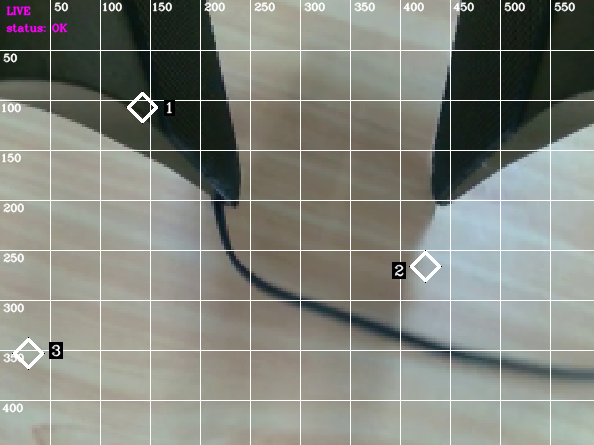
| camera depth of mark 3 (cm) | 14.9 |
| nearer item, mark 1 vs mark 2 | mark 1 |
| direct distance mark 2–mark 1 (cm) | 9.5 |
